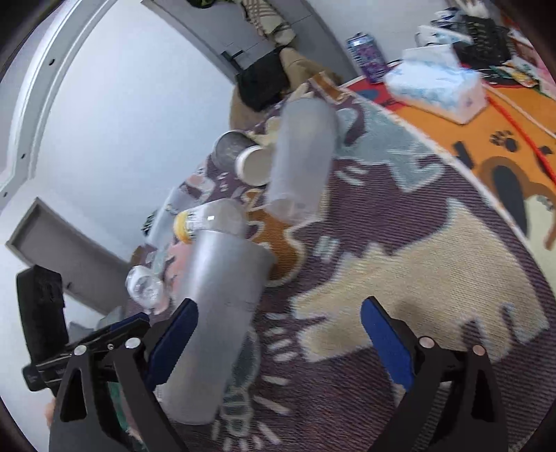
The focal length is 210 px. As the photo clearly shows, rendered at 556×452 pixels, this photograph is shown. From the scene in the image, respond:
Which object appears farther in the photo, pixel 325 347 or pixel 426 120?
pixel 426 120

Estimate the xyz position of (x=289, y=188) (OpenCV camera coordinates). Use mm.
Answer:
(12, -48, 200)

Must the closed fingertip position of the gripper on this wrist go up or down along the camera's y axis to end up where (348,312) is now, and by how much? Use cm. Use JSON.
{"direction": "down", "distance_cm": 2.1}

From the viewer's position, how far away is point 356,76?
52.22 inches

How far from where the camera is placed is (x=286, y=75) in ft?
2.265

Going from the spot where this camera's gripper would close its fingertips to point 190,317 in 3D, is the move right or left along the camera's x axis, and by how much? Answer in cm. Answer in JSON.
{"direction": "left", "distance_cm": 5.0}

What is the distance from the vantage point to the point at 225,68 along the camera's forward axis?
3.951 feet

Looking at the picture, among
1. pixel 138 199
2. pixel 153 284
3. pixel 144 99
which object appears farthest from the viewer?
pixel 138 199

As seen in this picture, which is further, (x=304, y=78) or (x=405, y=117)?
(x=304, y=78)

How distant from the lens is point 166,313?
1.044 ft

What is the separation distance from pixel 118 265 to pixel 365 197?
308.2 cm

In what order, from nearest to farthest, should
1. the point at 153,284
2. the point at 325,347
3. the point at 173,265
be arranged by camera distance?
1. the point at 325,347
2. the point at 153,284
3. the point at 173,265

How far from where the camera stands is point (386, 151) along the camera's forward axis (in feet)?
0.699

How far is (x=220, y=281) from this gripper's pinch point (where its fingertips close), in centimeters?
6.0

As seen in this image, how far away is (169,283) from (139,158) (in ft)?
6.018

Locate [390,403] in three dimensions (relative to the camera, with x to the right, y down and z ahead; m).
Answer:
(0.074, 0.109, 0.094)

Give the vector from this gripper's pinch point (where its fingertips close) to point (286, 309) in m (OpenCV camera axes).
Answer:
(0.007, 0.029, 0.060)

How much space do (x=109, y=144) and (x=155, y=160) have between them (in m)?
0.540

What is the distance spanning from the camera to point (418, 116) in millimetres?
215

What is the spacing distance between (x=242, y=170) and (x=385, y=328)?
0.919ft

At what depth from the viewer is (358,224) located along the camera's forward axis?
7.49 inches

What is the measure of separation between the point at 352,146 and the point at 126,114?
1.974 m

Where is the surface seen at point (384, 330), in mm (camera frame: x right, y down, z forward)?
(50, 44, 85)

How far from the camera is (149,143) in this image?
1519 mm

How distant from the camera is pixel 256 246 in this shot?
0.585 feet

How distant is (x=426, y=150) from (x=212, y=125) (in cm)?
175.7

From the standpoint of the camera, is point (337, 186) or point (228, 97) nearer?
point (337, 186)
